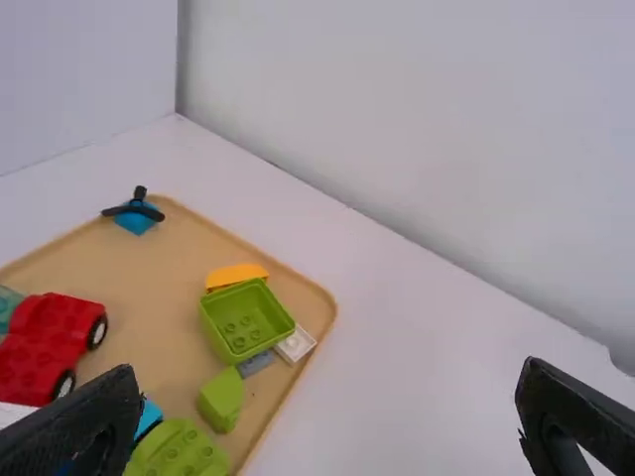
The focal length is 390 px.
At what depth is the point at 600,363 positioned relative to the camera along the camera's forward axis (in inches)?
18.88

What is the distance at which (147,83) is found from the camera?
1.766 ft

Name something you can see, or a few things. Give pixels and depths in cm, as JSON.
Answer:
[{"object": "lime-green open box", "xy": [244, 320], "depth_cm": 34.7}]

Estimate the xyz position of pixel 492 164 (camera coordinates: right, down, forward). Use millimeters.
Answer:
(206, -96, 478)

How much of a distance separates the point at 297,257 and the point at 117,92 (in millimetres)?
321

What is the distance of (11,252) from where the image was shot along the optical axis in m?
0.358

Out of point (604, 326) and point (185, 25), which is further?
point (185, 25)

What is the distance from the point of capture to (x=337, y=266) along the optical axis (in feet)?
1.547

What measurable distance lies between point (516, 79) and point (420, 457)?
39.6cm

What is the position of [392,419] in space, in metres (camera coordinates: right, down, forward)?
(0.060, 0.160, 0.346)

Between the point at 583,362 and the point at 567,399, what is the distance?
49.5cm

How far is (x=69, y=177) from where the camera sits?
1.480ft

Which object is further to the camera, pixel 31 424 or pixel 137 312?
pixel 137 312

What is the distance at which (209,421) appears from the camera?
11.49 inches

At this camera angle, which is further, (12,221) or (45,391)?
(12,221)

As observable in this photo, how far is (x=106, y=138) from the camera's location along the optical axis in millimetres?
523

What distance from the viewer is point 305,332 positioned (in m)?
0.370

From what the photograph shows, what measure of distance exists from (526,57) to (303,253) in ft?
1.069
